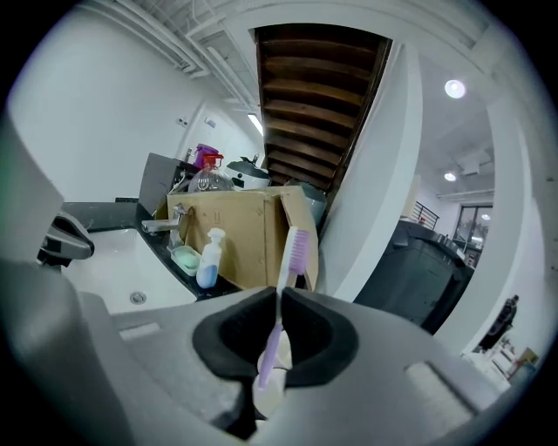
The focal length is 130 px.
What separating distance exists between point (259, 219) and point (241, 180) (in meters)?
1.152

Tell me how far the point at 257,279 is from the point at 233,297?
0.283 m

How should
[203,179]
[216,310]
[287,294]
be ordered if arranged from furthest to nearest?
[203,179], [287,294], [216,310]

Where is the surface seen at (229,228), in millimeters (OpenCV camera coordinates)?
(-133, 17, 330)

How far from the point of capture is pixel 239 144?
3003 mm

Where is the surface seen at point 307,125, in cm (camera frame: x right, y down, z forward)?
(35.7, -130.5, 150.6)

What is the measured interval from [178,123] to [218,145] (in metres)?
1.041

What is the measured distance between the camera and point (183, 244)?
401mm

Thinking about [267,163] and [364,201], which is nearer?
[364,201]

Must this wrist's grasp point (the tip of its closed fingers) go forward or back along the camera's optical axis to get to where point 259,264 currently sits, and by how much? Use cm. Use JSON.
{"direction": "forward", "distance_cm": 21.7}

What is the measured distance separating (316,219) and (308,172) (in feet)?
3.659

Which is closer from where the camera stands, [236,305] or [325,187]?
[236,305]

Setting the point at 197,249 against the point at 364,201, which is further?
the point at 364,201

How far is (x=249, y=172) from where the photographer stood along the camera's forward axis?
1300 mm

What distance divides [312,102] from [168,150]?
2.289 m

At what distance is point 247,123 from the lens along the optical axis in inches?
108.60

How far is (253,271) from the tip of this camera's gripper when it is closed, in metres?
0.254

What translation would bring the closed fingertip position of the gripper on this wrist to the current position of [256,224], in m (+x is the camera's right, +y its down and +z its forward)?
(-0.047, -0.048, 0.187)

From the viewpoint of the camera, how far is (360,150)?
1.431m

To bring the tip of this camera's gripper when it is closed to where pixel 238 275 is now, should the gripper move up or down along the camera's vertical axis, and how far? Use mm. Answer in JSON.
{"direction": "down", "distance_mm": 106}

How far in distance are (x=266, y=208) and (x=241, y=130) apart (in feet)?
11.705

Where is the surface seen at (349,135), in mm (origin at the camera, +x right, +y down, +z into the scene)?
(847, -1077, 1343)

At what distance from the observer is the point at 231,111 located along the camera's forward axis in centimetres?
227.4

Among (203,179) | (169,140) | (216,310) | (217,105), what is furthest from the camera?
(217,105)

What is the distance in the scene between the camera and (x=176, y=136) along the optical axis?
1625 mm

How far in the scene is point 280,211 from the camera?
0.963ft

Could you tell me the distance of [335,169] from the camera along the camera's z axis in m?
1.829
